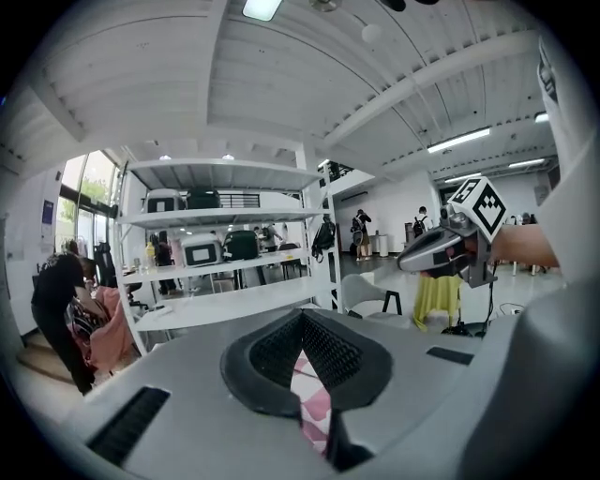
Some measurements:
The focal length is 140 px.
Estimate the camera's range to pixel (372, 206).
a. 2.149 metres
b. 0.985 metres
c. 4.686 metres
c
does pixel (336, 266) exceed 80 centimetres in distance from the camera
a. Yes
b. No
a
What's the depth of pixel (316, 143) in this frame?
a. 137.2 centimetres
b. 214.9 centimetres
b
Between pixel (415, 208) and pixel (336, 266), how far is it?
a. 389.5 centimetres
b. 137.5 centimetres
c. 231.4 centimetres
a
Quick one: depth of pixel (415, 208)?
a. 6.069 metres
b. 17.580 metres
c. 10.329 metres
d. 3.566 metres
d
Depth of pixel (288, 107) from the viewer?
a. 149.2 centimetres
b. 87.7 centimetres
a
